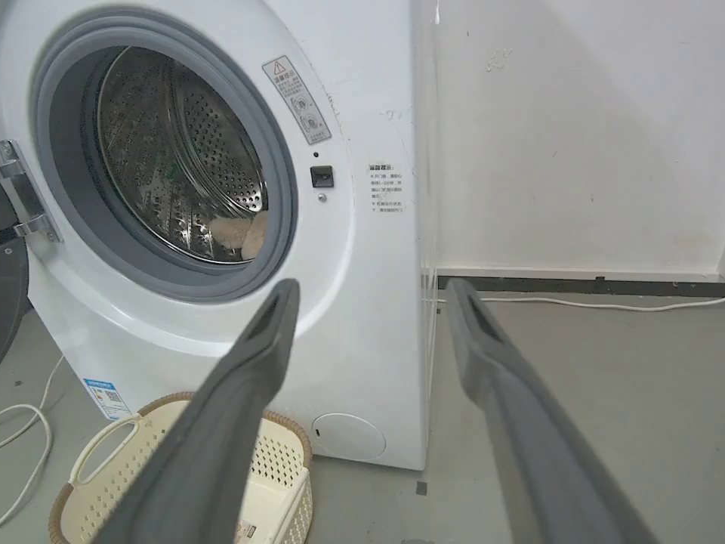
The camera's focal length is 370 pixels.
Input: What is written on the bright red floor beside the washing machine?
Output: The floor is grey, not red, and no writing is visible on it.
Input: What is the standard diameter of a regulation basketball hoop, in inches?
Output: 18 inches
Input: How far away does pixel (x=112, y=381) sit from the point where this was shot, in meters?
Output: 0.627 metres
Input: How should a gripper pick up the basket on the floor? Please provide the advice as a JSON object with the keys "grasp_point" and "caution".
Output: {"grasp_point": "the rim or the looped handle", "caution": "Lift slowly and keep the basket level so that it does not tip or strike the machine."}
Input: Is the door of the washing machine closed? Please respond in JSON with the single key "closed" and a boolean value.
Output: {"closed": false}
